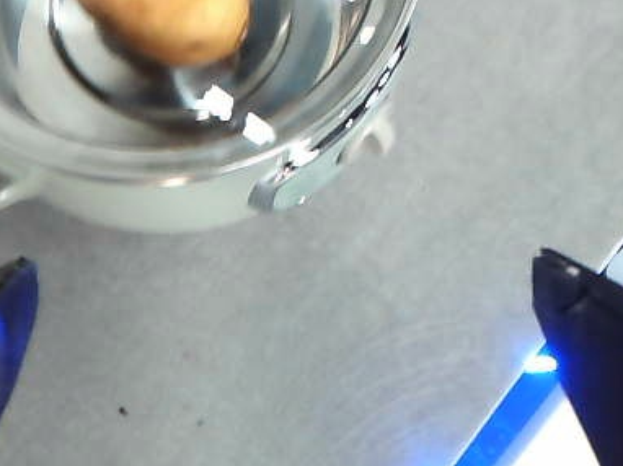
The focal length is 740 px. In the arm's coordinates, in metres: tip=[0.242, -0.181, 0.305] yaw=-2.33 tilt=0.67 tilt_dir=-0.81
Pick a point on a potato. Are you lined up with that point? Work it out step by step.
Potato: at (178, 12)
Going straight down, the gripper lands at: (270, 338)
Gap right in the picture ≈ -0.044 m
Gap up in the picture ≈ 0.142 m
Picture right, in the arm's axes = (cos(yaw), sin(yaw)) = (cos(-2.33), sin(-2.33)) = (-0.688, -0.725)
Picture up, in the arm's axes = (-sin(yaw), cos(yaw)) = (0.725, -0.688)
Move = gap right × picture right + gap up × picture up = -0.044 × (-0.688, -0.725) + 0.142 × (0.725, -0.688) = (0.133, -0.066) m
Target = tip + move = (0.242, -0.181) + (0.133, -0.066) = (0.375, -0.247) m
Distance to move = √(0.133² + (-0.066)²) = 0.148 m
Lined up (within 0.02 m)? 0.148 ≥ 0.02, so no
